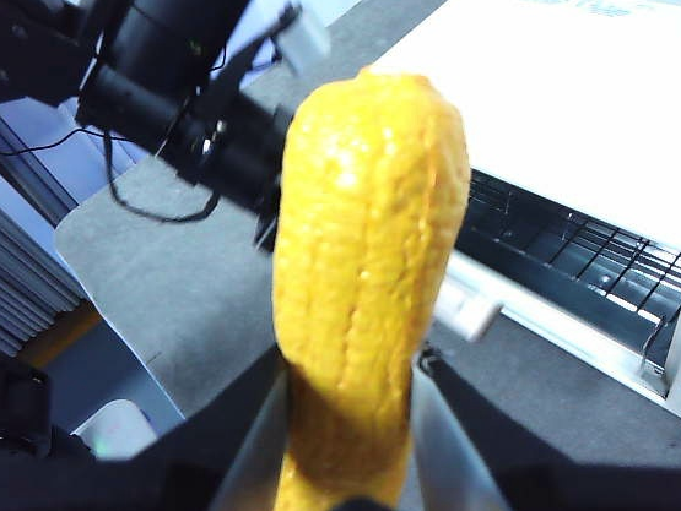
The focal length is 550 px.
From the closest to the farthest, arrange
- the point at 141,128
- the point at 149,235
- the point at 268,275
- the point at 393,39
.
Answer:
the point at 141,128 → the point at 268,275 → the point at 149,235 → the point at 393,39

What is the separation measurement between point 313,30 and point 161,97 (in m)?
0.094

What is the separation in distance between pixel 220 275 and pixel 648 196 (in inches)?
18.08

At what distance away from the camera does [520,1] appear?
0.457m

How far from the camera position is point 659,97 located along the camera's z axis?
1.140 feet

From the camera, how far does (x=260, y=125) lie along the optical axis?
1.053 ft

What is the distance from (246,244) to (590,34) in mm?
419

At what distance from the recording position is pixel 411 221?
3.98 inches

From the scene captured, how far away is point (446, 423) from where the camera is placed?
9.4cm

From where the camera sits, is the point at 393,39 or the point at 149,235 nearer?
the point at 149,235

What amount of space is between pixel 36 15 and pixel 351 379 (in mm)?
264

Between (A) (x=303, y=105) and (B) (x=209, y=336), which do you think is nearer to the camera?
(A) (x=303, y=105)

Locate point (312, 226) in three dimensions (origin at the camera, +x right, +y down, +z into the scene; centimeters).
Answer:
(-0.5, -0.6, 10.4)

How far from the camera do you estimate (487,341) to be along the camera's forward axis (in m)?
0.499

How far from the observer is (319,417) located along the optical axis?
0.094m

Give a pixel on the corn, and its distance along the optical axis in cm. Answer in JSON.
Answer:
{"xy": [365, 314], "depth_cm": 10.8}

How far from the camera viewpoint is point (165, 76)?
0.294 metres

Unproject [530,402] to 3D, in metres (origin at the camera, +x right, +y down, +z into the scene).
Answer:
(0.157, 0.121, 0.455)
